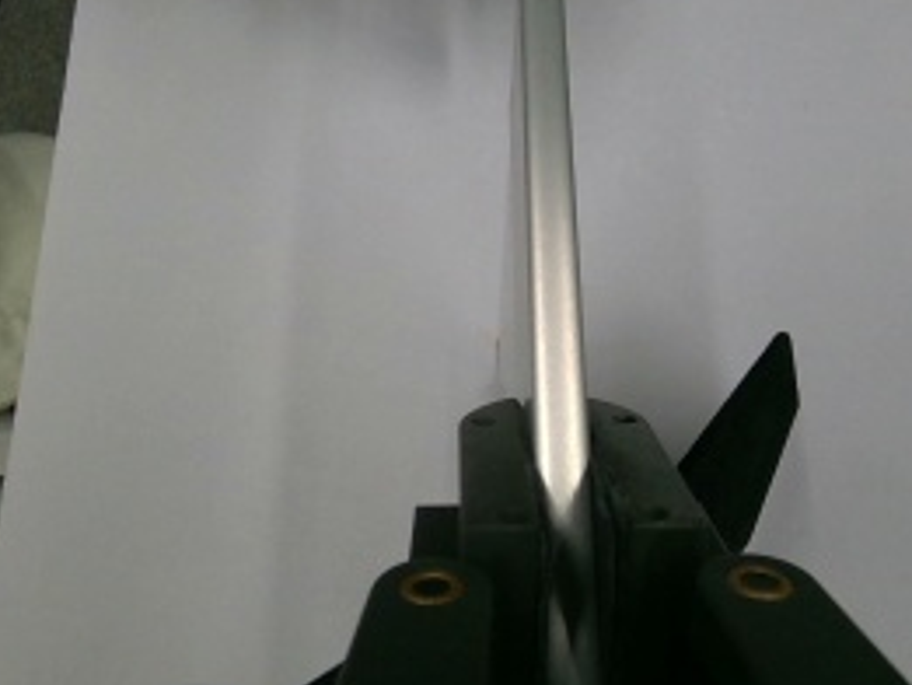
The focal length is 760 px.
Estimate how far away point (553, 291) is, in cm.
9.3
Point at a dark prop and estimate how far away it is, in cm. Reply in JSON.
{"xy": [753, 424], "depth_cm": 24.8}
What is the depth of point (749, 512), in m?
0.245
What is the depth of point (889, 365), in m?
0.259
